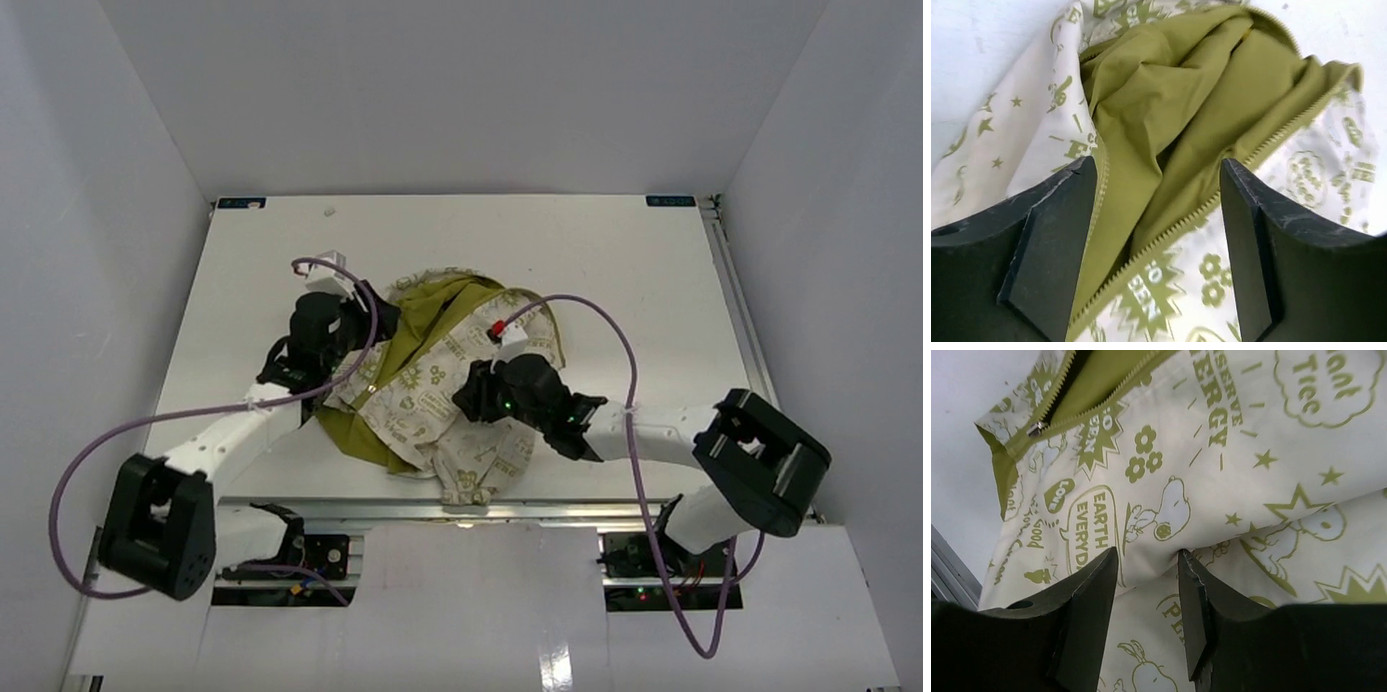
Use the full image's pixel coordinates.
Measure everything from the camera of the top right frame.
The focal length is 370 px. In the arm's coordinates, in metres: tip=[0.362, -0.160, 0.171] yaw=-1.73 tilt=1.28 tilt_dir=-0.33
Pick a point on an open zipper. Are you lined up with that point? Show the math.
Open zipper: at (1288, 127)
Where the gripper would land if it went straight down: (1065, 205)
Gap right in the picture ≈ 0.128 m
Gap up in the picture ≈ 0.052 m
Picture right, in the arm's axes = (cos(yaw), sin(yaw)) = (cos(-1.73), sin(-1.73)) = (-0.159, -0.987)
Picture up, in the arm's axes = (-sin(yaw), cos(yaw)) = (0.987, -0.159)
Move = gap right · picture right + gap up · picture up = 0.128 · (-0.159, -0.987) + 0.052 · (0.987, -0.159) = (0.031, -0.135) m
Target = tip + move = (0.362, -0.160) + (0.031, -0.135) = (0.393, -0.295) m
Distance to move = √(0.031² + (-0.135)²) = 0.139 m
Lined up (within 0.02 m)? 0.139 ≥ 0.02, so no
